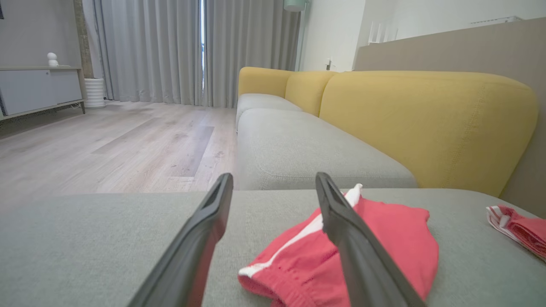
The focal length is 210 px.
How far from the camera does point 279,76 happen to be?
102.34 inches

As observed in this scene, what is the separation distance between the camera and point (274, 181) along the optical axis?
580 millimetres

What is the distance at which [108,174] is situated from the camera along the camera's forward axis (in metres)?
1.12

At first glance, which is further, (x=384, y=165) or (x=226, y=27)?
(x=226, y=27)

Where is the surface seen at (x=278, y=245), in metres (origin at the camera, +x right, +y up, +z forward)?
(0.006, -0.096, 0.242)

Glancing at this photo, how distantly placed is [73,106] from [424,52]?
3495 millimetres

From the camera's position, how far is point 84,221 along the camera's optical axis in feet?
0.94

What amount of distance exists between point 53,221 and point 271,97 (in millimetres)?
2175

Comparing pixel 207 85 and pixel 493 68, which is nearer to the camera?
pixel 493 68

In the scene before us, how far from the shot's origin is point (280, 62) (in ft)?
11.02

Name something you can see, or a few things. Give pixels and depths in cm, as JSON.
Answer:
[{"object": "garment", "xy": [401, 241], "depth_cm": 27.4}]

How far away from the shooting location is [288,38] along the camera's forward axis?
127.83 inches

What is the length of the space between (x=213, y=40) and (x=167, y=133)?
1.97 metres

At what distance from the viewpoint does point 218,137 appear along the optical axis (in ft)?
6.40

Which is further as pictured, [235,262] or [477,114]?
[477,114]

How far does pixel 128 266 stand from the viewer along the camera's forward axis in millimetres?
224

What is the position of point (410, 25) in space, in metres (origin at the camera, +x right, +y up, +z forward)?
(1.004, 1.001, 1.469)

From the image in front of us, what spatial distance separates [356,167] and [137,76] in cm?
361.0
